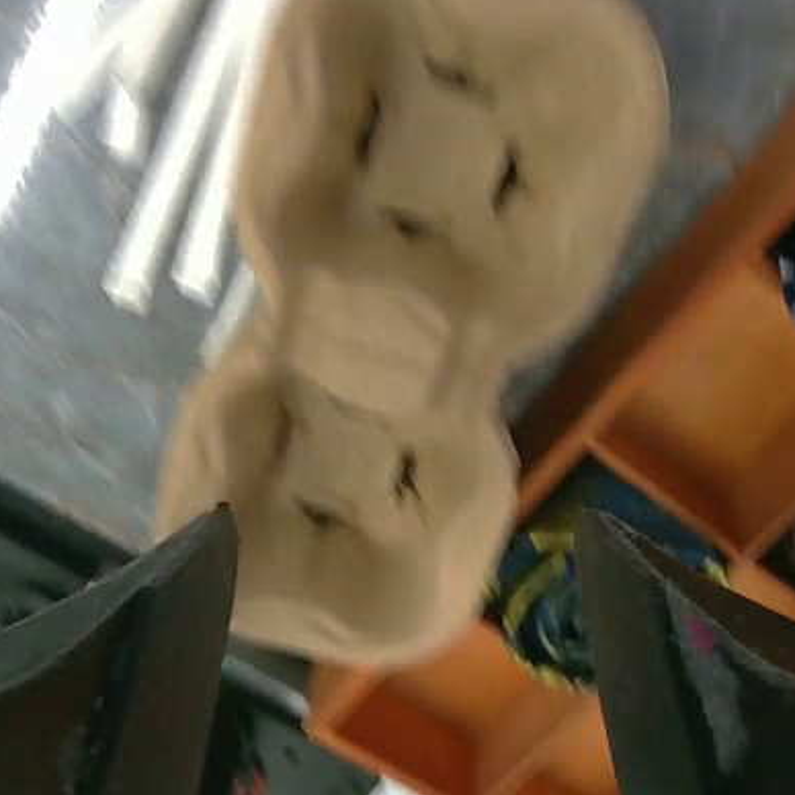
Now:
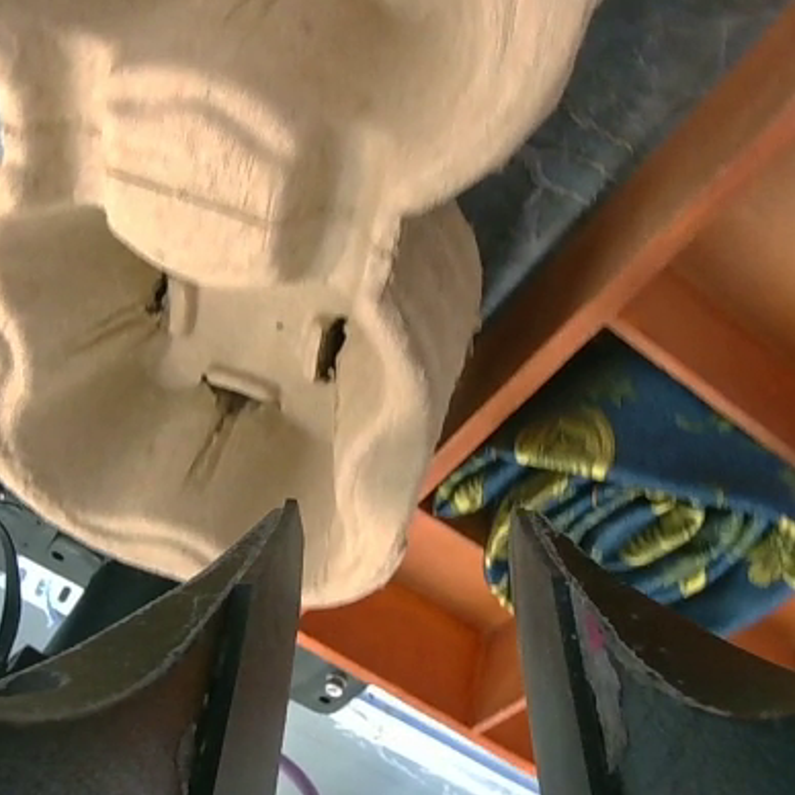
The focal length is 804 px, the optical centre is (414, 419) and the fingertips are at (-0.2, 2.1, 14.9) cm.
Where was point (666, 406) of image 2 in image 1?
[625, 501]
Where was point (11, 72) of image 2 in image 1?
[280, 287]
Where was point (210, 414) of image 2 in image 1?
[308, 531]
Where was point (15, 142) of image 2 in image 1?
[268, 327]
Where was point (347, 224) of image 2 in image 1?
[466, 374]
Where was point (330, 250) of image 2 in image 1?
[455, 391]
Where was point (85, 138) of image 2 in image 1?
[305, 328]
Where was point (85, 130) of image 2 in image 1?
[305, 323]
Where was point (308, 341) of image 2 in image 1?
[388, 469]
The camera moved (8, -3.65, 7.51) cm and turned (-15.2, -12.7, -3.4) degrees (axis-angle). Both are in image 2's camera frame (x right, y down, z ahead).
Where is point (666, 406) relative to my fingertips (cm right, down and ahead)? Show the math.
Same point in image 1: (625, 501)
Lens distortion: small
Without the rotation = (625, 501) rotated by (15.2, 12.7, 3.4) degrees = (835, 303)
Disparity in x = 835 - 666 = 169 px
Pixels from centre = 835 - 414 = 421 px
Depth = (focal length * move right - pixels from centre * move ahead) / disparity = (804 * 8 - 421 * 7.51) / 169 = (6432 - 3161.71) / 169 = 3270.29 / 169 = 19.4 cm
Right of the camera = (x - centre x) * depth / focal length = (666 - 414) * 19.4 / 804 = 6.1 cm
Down from the camera = (y - centre y) * depth / focal length = (406 - 419) * 19.4 / 804 = -0.3 cm
From the fingertips = (right, down, depth) - fingertips = (6.1, -0.3, 19.4) - (-0.2, 2.1, 14.9) = (6.3, -2.4, 4.5) cm
Would closing now pinch that exact spot? no
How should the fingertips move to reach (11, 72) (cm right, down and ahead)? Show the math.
Same point in image 1: (280, 287)
Lens distortion: small
Without the rotation = (280, 287) rotated by (15.2, 12.7, 3.4) degrees = (472, 51)
Disparity in x = 472 - 11 = 461 px
Pixels from centre = 472 - 414 = 58 px
Depth = (focal length * move right - pixels from centre * move ahead) / disparity = (804 * 8 - 58 * 7.51) / 461 = (6432 - 435.58) / 461 = 5996.42 / 461 = 13.0 cm
Right of the camera = (x - centre x) * depth / focal length = (11 - 414) * 13.0 / 804 = -6.5 cm
Down from the camera = (y - centre y) * depth / focal length = (72 - 419) * 13.0 / 804 = -5.6 cm
From the fingertips = (right, down, depth) - fingertips = (-6.5, -5.6, 13.0) - (-0.2, 2.1, 14.9) = (-6.3, -7.7, -1.9) cm
Would closing now pinch that exact spot? no
